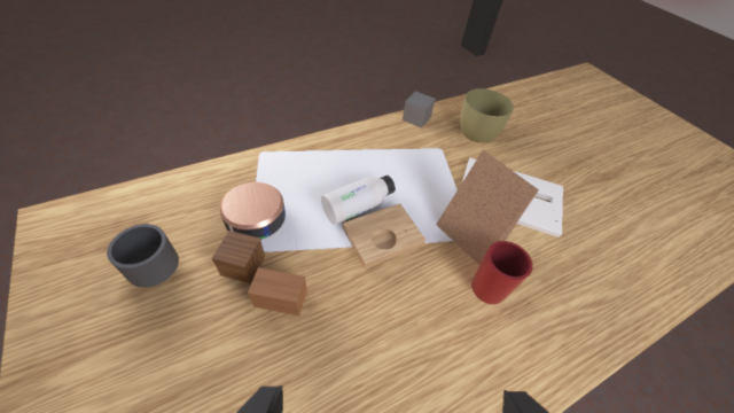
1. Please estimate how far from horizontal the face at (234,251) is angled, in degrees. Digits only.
0
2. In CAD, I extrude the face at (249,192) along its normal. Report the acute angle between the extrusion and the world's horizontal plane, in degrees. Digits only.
90
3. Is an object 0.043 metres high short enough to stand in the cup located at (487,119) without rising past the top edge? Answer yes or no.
yes
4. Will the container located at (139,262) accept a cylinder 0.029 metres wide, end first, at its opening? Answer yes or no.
yes
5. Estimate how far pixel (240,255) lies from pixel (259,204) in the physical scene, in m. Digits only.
0.084
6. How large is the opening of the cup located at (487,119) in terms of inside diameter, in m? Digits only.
0.083
